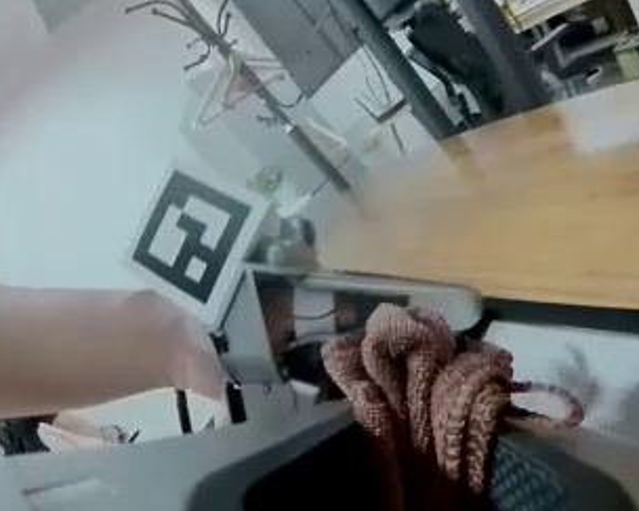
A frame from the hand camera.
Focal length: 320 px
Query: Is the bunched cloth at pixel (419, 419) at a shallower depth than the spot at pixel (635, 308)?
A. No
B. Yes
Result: B
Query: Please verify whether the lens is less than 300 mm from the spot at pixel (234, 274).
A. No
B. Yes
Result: B
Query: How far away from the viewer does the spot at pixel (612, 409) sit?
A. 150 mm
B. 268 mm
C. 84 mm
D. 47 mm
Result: C
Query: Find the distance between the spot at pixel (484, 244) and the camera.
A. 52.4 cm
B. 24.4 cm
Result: B
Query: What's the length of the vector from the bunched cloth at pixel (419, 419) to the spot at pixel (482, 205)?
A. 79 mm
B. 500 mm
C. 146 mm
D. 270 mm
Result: D
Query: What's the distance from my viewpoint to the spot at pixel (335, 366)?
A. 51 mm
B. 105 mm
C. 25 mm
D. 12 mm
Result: B
